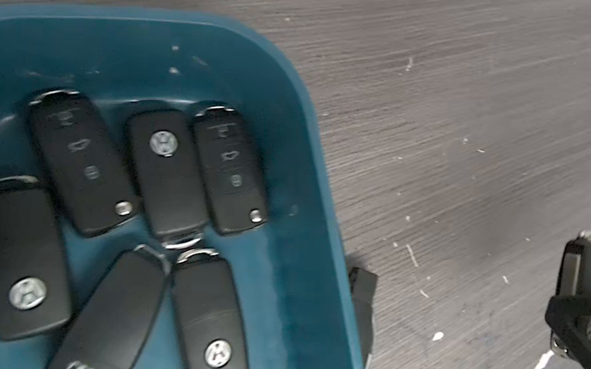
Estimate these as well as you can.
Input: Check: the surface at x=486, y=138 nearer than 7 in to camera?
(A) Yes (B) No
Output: B
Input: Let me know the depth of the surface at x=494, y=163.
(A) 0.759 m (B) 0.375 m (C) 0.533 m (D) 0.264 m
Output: B
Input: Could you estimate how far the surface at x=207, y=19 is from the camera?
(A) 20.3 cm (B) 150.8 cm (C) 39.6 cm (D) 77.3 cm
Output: A
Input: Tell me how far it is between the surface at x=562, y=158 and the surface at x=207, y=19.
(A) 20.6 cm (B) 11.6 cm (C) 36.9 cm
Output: C
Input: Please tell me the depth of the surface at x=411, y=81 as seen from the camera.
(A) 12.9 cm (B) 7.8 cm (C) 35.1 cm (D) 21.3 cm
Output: C
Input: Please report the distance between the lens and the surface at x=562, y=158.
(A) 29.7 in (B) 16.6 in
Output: B
